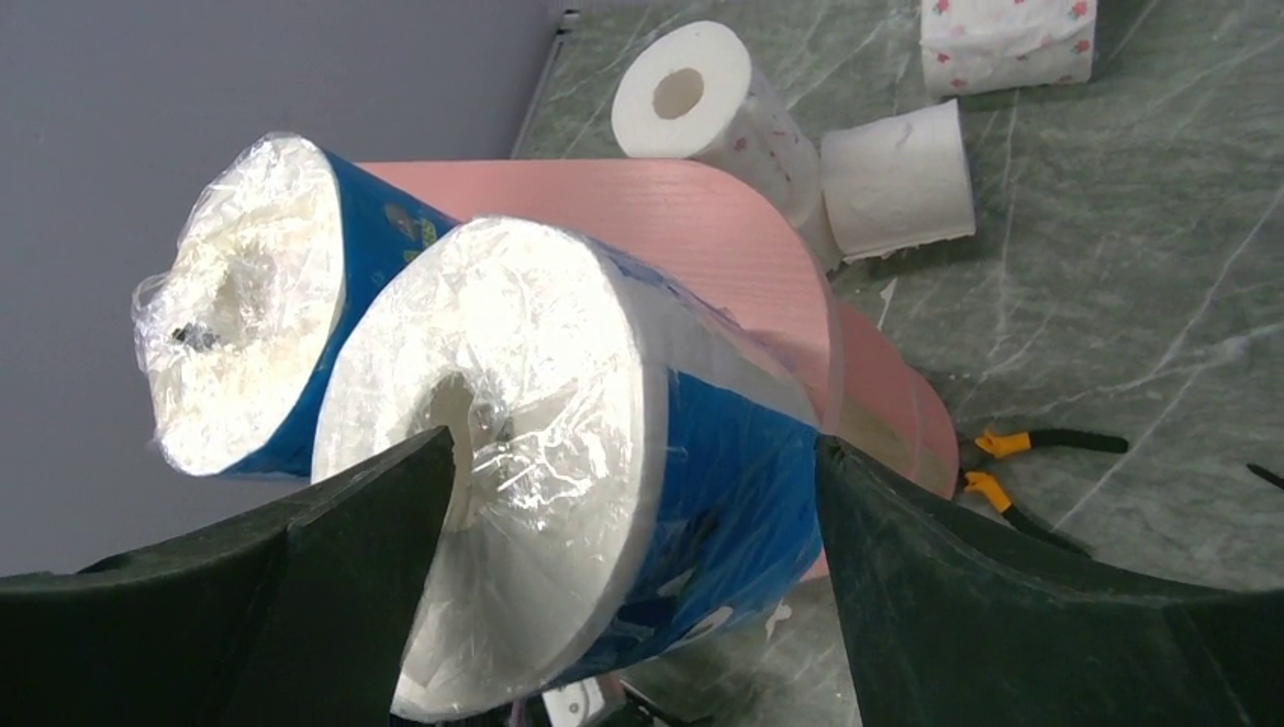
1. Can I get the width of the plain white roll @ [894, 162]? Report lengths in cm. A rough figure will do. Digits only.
10
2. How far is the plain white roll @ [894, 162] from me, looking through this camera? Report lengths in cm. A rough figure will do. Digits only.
49
